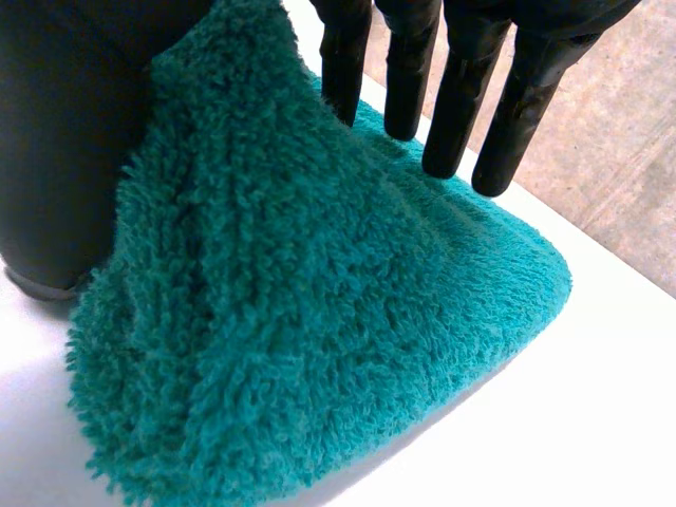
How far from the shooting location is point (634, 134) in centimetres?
55.1

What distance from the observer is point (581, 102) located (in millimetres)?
593

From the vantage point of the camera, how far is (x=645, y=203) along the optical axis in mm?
545

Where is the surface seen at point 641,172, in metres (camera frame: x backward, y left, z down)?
(-0.547, -0.408, -0.103)

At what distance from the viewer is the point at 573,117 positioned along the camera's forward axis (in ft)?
1.97

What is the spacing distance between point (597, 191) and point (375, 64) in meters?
0.48

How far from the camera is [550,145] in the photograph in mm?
622

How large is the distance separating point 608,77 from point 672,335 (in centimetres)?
39.7

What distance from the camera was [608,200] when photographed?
0.57m

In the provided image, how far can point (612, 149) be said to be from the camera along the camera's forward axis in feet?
1.87

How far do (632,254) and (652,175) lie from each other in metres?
0.10

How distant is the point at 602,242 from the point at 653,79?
21.9 cm

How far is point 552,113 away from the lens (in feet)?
2.03

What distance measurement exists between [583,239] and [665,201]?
0.12 m

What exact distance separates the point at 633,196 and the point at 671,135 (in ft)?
0.28

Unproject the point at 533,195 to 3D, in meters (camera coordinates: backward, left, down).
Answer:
(-0.640, -0.308, -0.084)

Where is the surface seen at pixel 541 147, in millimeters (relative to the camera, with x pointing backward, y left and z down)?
(-631, -315, -157)

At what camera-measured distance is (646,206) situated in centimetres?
54.5
